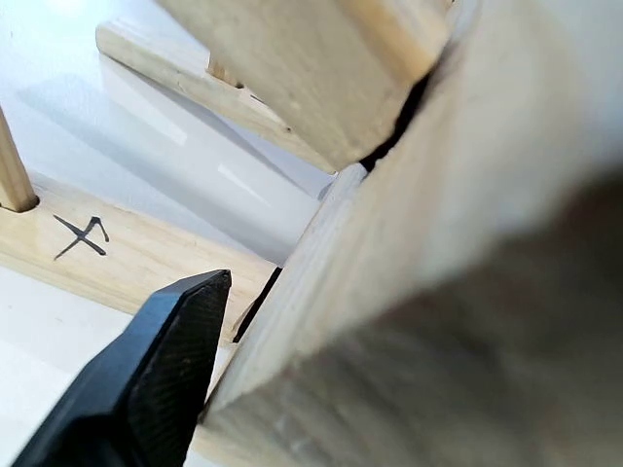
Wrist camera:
- measured depth of pixel (478, 82): 6 centimeters.
- closer to camera (pixel (473, 81) vs pixel (545, 52)): Pixel (545, 52).
- d_depth(pixel (215, 272), pixel (504, 365)): 3 centimeters.
- distance from pixel (513, 283) to pixel (215, 272): 7 centimeters.
- pixel (513, 283) distance to camera: 6 centimeters.
- pixel (567, 256) depth value: 6 centimeters.
- Distance (pixel (504, 365), pixel (545, 52)): 5 centimeters.
